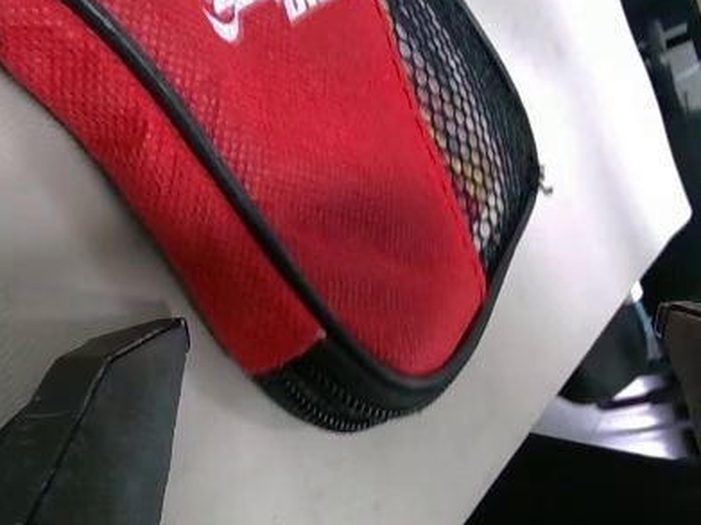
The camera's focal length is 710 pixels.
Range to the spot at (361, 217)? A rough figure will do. About 5 inches
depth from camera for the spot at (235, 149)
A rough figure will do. About 4 inches
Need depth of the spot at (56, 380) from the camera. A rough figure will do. About 3 inches
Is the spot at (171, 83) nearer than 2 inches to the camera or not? No
